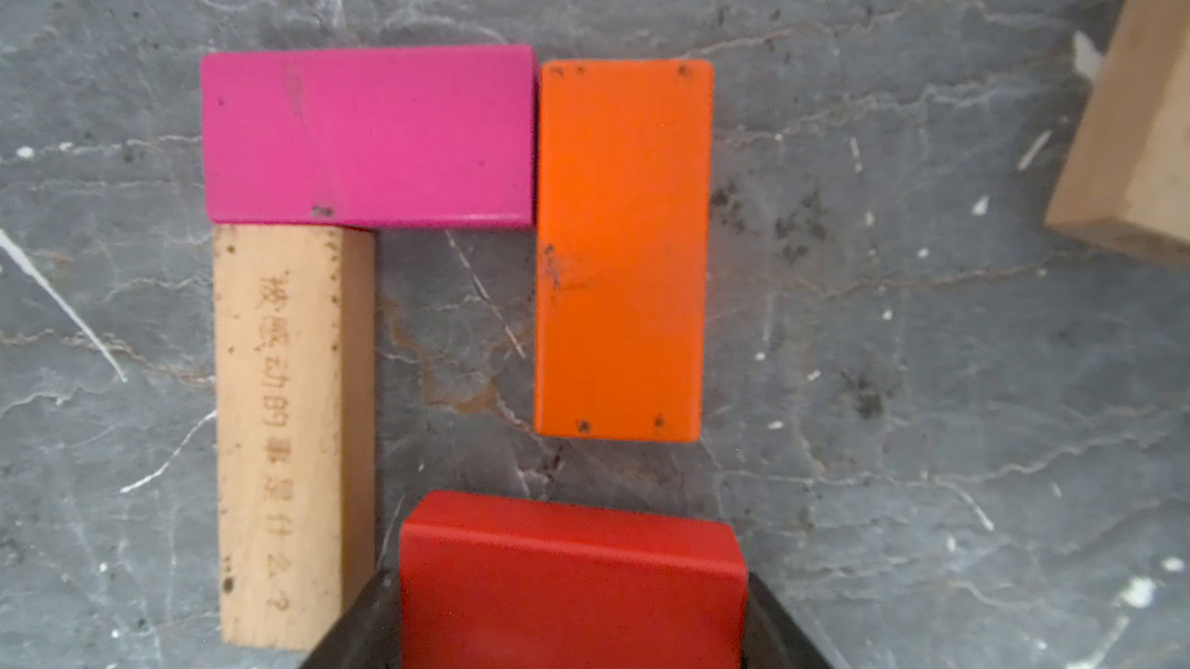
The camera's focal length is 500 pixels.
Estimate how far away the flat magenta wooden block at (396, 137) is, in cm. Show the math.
True size ≈ 6.0 cm
Opposite edges: (202, 137), (535, 137)
Size in pixels = 535 - 202 = 333 px
Depth = focal length * true size / size in pixels = 500 * 6.0 / 333 = 9.0 cm
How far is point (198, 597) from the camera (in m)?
0.112
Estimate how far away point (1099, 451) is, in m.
0.096
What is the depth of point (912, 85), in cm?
9.5
